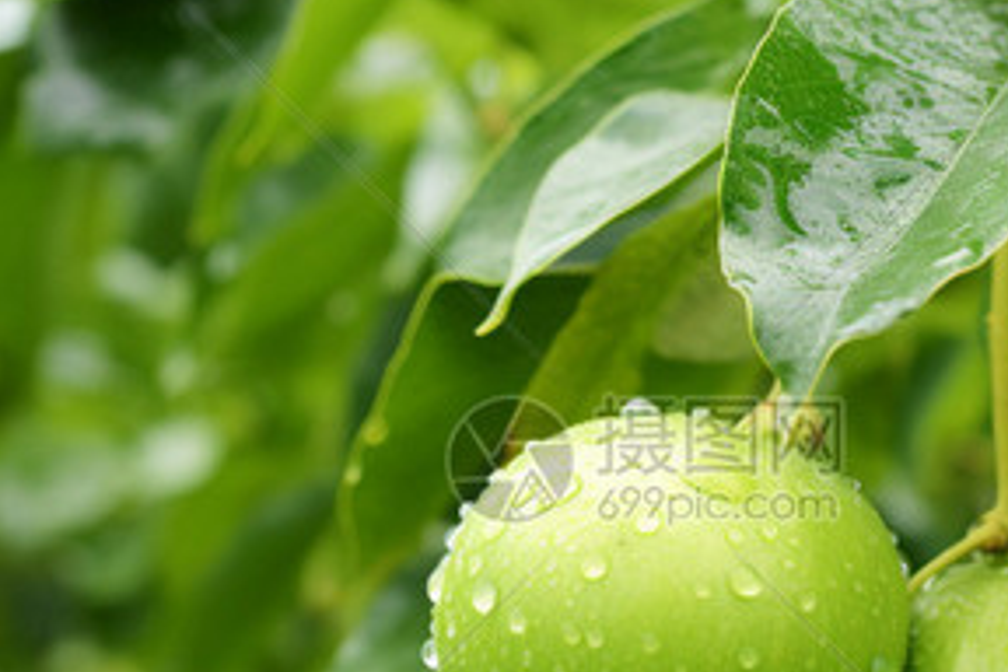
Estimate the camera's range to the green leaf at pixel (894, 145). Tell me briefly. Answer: I'd say 38.4cm.
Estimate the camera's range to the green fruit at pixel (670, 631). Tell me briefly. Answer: I'd say 39.2cm.
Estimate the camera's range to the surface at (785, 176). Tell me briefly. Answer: I'd say 37.5cm.
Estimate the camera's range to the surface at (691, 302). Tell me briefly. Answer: I'd say 47.5cm.
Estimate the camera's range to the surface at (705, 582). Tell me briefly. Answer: I'd say 39.3cm.
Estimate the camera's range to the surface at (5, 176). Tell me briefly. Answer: I'd say 74.0cm.
